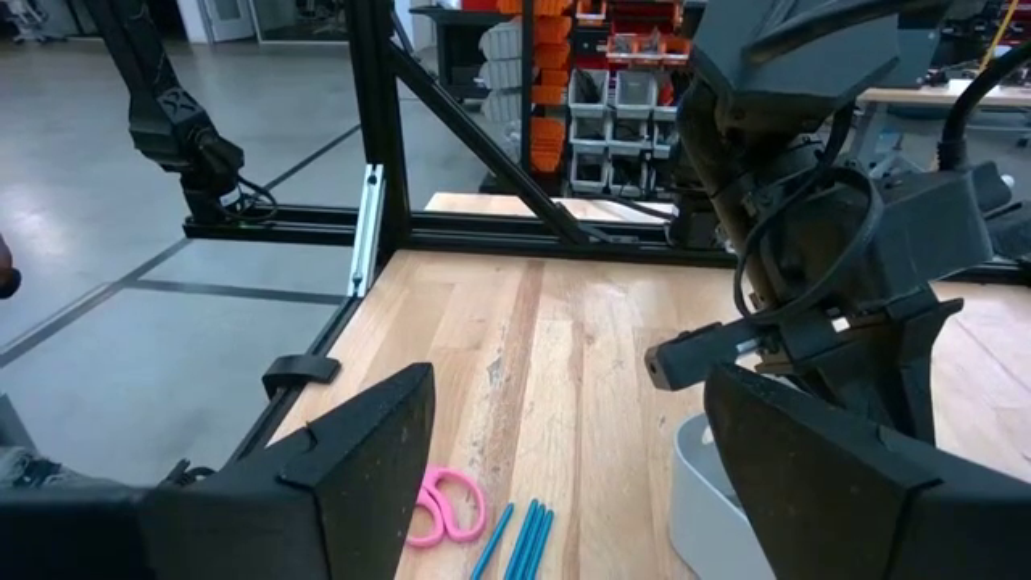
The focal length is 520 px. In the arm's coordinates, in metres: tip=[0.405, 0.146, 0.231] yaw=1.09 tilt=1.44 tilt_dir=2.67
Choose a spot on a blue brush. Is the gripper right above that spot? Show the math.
Blue brush: at (506, 514)
Spot straight below the gripper: below the picture
Offset right in the picture ≈ -0.027 m
Offset up in the picture ≈ 0.139 m
Picture right, in the arm's axes = (cos(yaw), sin(yaw)) = (cos(1.09), sin(1.09)) = (0.462, 0.887)
Picture up, in the arm's axes = (-sin(yaw), cos(yaw)) = (-0.887, 0.462)
Move = offset right × picture right + offset up × picture up = -0.027 × (0.462, 0.887) + 0.139 × (-0.887, 0.462) = (-0.136, 0.040) m
New position = tip + move = (0.405, 0.146) + (-0.136, 0.040) = (0.269, 0.186) m
Distance to move = √((-0.136)² + 0.040²) = 0.142 m
Lined up (within 0.02 m)? 0.142 ≥ 0.02, so no
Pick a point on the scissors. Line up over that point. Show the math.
Scissors: at (445, 522)
Spot straight below the gripper: below the picture
Offset right in the picture ≈ -0.065 m
Offset up in the picture ≈ 0.132 m
Picture right, in the arm's axes = (cos(yaw), sin(yaw)) = (cos(1.09), sin(1.09)) = (0.462, 0.887)
Picture up, in the arm's axes = (-sin(yaw), cos(yaw)) = (-0.887, 0.462)
Move = offset right × picture right + offset up × picture up = -0.065 × (0.462, 0.887) + 0.132 × (-0.887, 0.462) = (-0.147, 0.003) m
New position = tip + move = (0.405, 0.146) + (-0.147, 0.003) = (0.258, 0.149) m
Distance to move = √((-0.147)² + 0.003²) = 0.147 m
Lined up already (within 0.02 m)? 0.147 ≥ 0.02, so no
